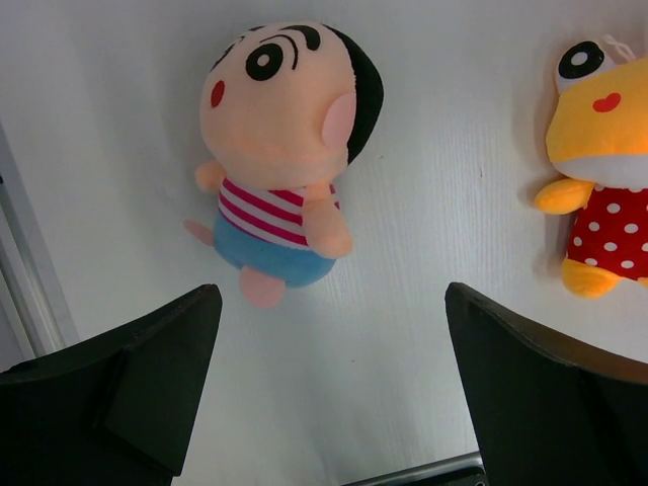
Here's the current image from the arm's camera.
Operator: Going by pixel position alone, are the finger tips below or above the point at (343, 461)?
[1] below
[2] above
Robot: 2
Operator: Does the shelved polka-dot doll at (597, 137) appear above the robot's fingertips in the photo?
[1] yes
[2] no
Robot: 1
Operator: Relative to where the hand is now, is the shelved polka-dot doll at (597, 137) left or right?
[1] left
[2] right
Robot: 2
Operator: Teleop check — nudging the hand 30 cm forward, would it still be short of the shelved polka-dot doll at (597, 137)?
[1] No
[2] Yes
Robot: 1
